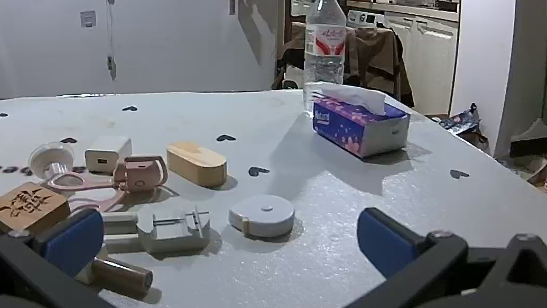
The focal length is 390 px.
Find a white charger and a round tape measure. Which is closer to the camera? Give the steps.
White charger: pixel (107, 153), depth ≈ 44.6 cm
Round tape measure: pixel (260, 215), depth ≈ 33.8 cm
Comparison: 33.8 < 44.6
Closer to the camera: round tape measure
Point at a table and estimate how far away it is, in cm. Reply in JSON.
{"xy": [304, 276], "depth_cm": 27.9}
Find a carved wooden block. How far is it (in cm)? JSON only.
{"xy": [27, 206], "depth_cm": 32.9}
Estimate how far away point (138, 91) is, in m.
1.367
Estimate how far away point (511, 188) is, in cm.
38.5
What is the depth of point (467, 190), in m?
0.392
